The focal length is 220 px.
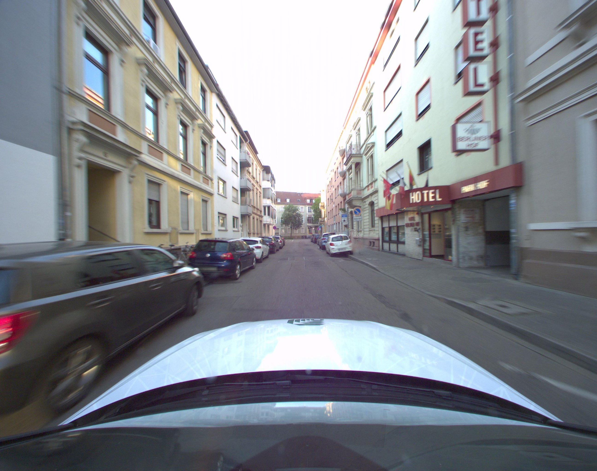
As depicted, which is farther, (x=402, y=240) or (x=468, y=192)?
(x=402, y=240)

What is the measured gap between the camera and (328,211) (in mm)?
45686

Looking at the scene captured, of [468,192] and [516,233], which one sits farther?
[468,192]

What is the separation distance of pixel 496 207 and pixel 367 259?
6024 mm

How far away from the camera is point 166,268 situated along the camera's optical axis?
3907 mm

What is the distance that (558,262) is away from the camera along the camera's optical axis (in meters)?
5.01

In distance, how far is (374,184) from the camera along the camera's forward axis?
1726 centimetres

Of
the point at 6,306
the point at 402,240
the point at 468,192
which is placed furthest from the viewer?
the point at 402,240

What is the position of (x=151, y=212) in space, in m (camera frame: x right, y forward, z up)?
(-6.80, 10.08, 0.98)

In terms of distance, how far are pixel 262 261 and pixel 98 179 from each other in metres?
7.96

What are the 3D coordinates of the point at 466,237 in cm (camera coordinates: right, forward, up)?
(616, 842, -14)

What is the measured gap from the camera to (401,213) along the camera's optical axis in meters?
13.2

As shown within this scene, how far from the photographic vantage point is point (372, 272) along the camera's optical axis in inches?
355

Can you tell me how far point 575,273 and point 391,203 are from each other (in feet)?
23.7

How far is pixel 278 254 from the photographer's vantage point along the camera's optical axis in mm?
18262

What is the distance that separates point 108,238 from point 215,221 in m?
8.23

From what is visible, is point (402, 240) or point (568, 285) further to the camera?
point (402, 240)

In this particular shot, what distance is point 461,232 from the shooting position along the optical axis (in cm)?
843

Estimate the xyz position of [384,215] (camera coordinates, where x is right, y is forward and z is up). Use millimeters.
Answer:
(5429, 14860, 1251)

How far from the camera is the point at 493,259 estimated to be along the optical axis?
844 cm

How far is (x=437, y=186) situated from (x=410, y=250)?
13.0ft

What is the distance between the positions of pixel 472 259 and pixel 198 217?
13.7 metres

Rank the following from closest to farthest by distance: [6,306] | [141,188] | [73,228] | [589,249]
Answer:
[6,306]
[589,249]
[73,228]
[141,188]
